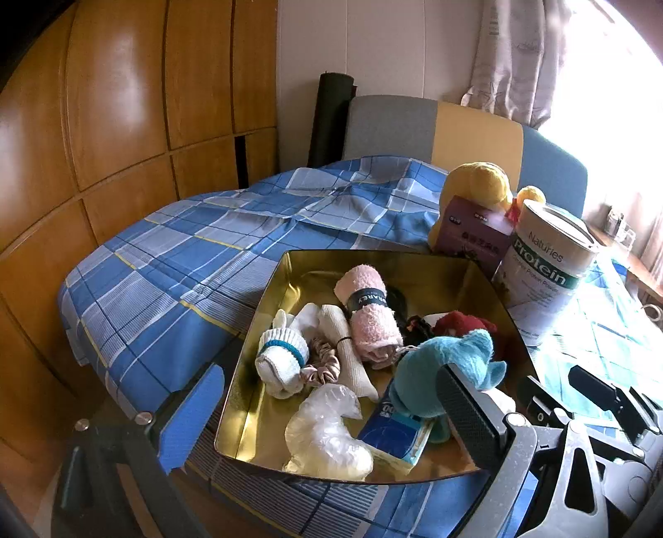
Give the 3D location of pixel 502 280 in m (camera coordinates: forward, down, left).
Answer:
(0.282, -0.012, -0.231)

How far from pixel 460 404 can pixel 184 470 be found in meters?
0.234

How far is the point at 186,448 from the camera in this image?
0.067 m

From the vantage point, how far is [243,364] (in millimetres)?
209

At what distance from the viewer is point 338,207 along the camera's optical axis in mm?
584

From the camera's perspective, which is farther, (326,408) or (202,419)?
(326,408)

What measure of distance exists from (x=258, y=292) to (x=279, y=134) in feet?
4.347

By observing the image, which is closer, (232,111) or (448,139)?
(448,139)

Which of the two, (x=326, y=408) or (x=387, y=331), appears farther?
(x=387, y=331)

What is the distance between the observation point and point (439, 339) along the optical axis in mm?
167

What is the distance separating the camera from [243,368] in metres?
0.209

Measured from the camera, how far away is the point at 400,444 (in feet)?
0.541

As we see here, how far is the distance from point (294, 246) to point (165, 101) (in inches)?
31.65

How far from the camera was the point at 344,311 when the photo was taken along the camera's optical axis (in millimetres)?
320

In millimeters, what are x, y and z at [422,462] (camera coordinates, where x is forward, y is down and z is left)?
(173, 150, -81)

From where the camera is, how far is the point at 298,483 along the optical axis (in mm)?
164

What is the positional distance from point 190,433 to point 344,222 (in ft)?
1.624
